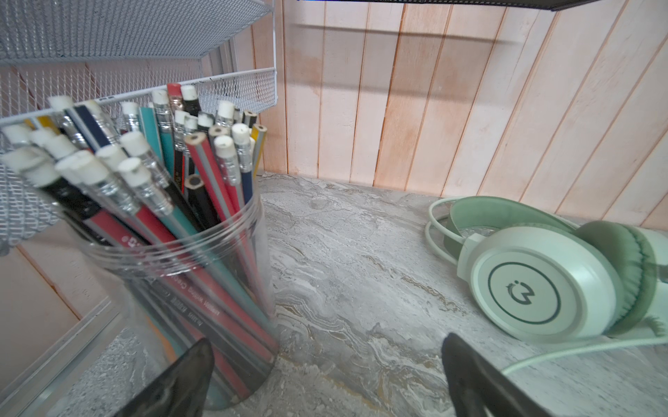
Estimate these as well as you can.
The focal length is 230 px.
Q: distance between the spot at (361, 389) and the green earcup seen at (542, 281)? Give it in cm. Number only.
17.1
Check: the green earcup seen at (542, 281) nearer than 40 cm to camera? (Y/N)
Y
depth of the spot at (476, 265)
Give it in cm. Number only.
23.3
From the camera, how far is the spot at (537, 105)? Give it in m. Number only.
0.376
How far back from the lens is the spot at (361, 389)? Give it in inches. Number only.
7.4
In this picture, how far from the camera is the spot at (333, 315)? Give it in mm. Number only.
237
